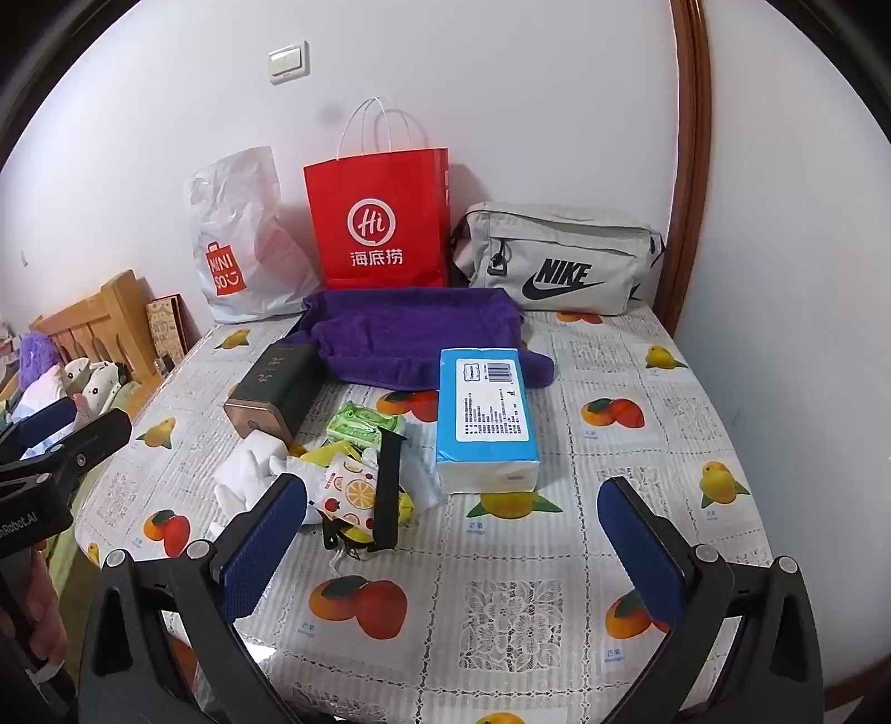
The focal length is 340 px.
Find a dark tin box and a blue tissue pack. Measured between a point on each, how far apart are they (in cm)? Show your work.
Dark tin box: pixel (273, 390), depth ~ 34.2 cm
Blue tissue pack: pixel (484, 410), depth ~ 31.9 cm
Difference across the image ~ 22.9 cm
Depth difference = 34.2 - 31.9 = 2.3 cm
Distance = sqrt(difference across the image**2 + depth difference**2) = sqrt(22.9**2 + 2.3**2) = 23.0 cm
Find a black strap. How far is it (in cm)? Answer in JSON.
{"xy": [387, 490], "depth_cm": 27.3}
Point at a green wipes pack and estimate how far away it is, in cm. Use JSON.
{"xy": [364, 424], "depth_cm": 34.0}
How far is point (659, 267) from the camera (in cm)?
65.0
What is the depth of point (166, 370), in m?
0.721
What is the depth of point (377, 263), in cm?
56.9
